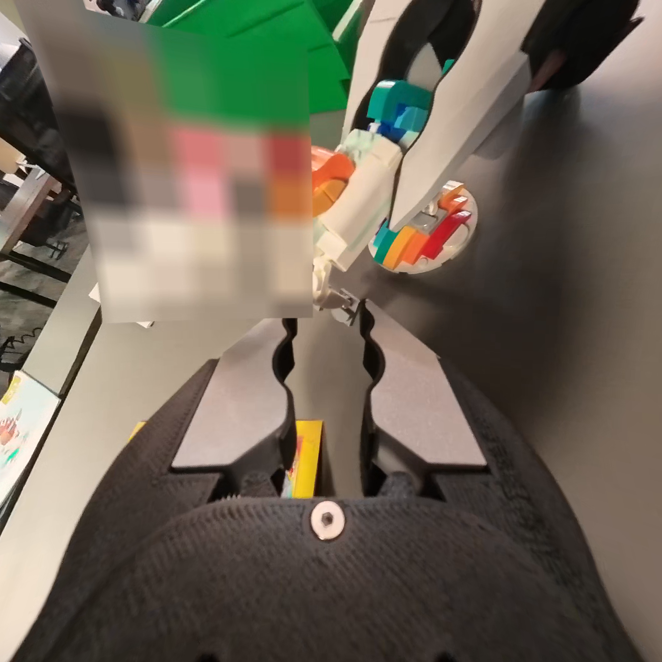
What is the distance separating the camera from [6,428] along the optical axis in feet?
1.098

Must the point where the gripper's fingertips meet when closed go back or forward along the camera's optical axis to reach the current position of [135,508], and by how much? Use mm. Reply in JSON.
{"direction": "back", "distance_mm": 97}

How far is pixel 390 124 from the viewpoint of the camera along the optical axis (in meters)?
0.114

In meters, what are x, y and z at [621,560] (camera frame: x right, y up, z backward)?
(0.093, -0.074, -0.089)

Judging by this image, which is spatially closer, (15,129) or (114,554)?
(114,554)

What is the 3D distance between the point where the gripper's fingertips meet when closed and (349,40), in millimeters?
207

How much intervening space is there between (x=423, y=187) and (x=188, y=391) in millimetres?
113

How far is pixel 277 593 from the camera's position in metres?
0.042

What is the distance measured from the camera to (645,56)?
0.145 metres

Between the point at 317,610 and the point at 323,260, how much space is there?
0.108m

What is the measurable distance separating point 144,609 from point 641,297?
6.89 inches

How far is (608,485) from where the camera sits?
9.7 centimetres

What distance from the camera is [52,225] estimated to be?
1611 mm

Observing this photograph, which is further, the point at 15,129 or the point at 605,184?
the point at 15,129

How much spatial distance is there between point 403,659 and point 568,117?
0.759 feet

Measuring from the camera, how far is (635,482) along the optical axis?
0.309 ft

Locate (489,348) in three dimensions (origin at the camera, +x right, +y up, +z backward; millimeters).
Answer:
(74, -8, -129)

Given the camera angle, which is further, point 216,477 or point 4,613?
point 4,613

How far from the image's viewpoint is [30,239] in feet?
5.388

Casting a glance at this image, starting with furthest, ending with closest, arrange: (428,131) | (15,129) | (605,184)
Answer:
1. (15,129)
2. (605,184)
3. (428,131)

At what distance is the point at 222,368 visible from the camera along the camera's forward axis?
9.0 cm

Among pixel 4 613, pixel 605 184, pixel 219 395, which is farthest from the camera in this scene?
pixel 4 613

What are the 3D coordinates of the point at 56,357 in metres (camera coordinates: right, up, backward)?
(-0.347, -0.033, -0.351)

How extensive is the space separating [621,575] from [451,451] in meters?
0.083

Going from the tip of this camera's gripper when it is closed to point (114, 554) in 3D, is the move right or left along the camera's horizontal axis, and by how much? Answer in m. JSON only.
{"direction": "left", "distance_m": 0.038}

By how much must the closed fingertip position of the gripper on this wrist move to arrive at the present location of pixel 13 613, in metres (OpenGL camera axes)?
(-0.244, -0.232, -0.061)

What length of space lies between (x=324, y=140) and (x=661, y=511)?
0.992 ft
